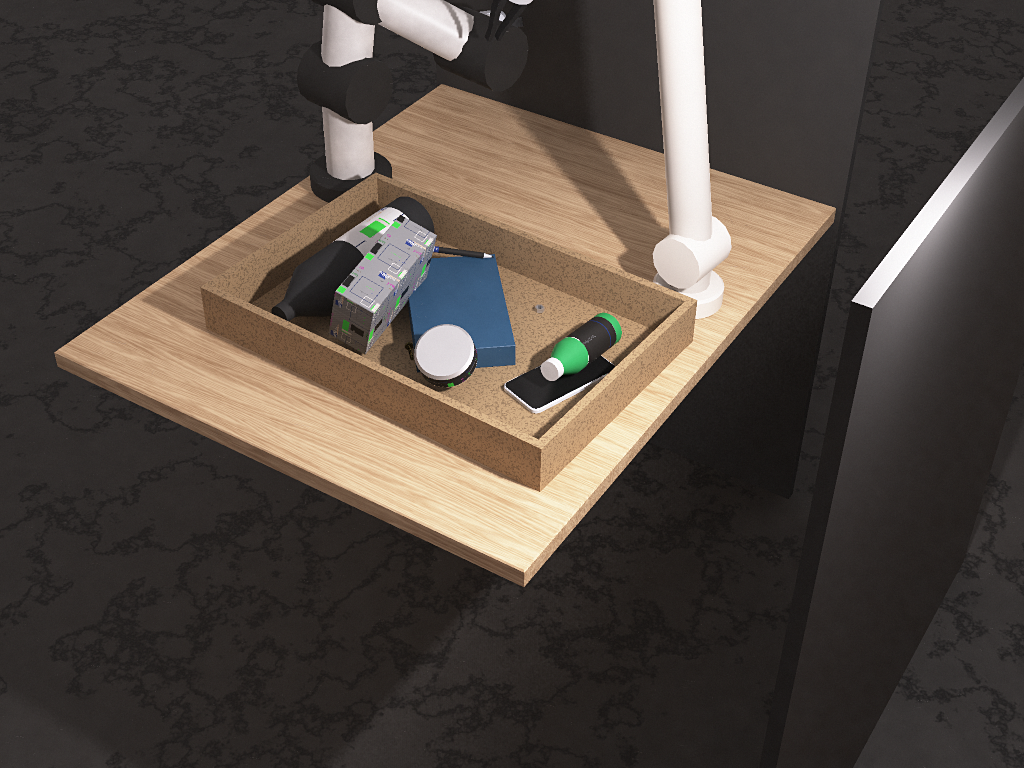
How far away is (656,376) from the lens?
206.7 cm

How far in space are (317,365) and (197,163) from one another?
6.399 ft

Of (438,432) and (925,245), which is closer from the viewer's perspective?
(925,245)

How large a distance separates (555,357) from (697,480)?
0.958 m

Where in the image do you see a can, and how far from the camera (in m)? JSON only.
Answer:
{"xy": [446, 355], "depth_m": 1.998}

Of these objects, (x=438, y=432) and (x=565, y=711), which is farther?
(x=565, y=711)

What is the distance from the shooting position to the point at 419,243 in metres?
2.085

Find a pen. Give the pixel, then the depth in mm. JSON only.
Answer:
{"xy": [461, 252], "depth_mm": 2219}

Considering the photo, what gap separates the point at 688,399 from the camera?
2845mm

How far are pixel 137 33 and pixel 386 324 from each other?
2.676m

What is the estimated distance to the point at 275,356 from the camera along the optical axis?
207.6cm

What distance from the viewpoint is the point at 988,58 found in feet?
14.249

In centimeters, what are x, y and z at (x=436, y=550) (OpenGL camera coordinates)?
(-14.2, -31.4, -272.3)

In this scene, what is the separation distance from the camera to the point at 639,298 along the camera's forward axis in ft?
7.003

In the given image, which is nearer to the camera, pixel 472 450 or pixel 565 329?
pixel 472 450

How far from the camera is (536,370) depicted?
6.752 feet

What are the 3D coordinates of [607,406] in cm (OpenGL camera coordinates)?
(13.0, -3.1, -195.9)

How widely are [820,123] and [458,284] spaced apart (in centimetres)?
67.1

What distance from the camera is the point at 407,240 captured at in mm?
2083
